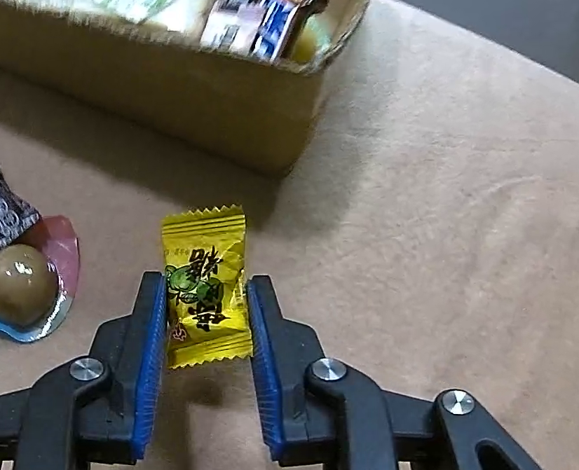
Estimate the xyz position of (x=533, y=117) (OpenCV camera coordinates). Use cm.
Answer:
(14.9, -6.2, 22.1)

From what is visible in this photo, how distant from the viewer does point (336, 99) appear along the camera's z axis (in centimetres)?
19.7

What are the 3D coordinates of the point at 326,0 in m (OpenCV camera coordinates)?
(0.019, -0.095, 0.160)

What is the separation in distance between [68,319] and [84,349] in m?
0.013

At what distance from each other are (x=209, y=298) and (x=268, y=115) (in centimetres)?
6.0

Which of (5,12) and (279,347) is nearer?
(279,347)

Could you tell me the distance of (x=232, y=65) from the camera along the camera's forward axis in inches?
4.49

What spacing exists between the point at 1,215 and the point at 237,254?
0.091 meters

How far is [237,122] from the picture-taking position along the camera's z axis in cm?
14.2

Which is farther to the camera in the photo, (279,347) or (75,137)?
(75,137)

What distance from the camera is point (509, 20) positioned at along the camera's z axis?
575 millimetres

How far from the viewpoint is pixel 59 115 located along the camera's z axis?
0.166 metres

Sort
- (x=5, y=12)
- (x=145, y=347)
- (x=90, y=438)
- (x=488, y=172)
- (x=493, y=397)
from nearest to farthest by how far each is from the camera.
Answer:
(x=90, y=438) → (x=145, y=347) → (x=5, y=12) → (x=493, y=397) → (x=488, y=172)

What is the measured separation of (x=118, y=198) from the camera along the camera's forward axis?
0.156m

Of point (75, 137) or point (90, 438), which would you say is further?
point (75, 137)

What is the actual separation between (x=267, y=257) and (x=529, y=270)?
0.396 feet

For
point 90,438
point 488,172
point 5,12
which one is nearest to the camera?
point 90,438

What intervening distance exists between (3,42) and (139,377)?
0.151 metres

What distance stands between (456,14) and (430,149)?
1.807 ft

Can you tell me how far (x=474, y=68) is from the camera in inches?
9.02

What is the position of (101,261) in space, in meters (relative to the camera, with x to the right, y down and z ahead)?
(-0.066, 0.011, 0.144)

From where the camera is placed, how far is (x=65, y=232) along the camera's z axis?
0.464ft

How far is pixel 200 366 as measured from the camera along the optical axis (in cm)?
13.6
